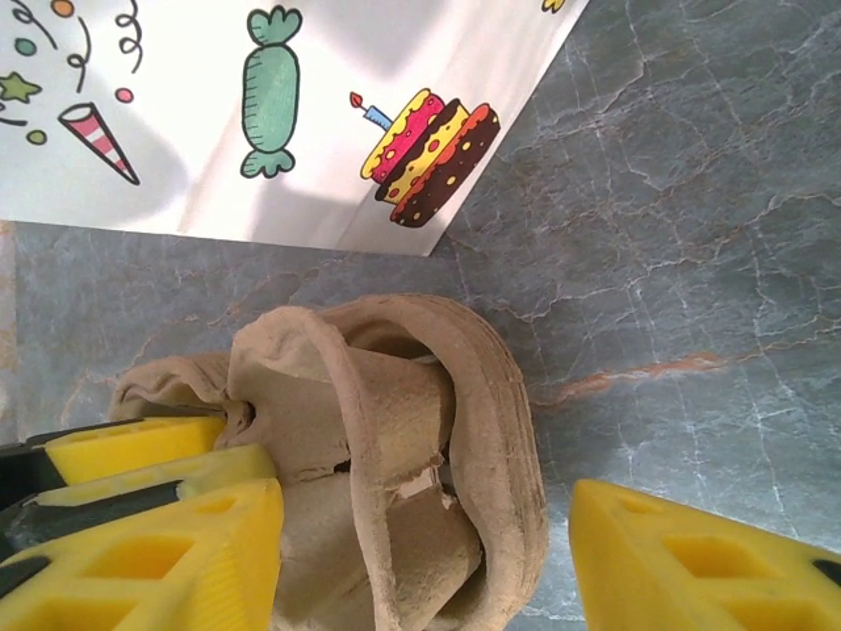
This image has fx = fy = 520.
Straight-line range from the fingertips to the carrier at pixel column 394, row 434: 0.030 m.
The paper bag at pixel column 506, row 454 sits 0.043 m from the gripper's fingertips.
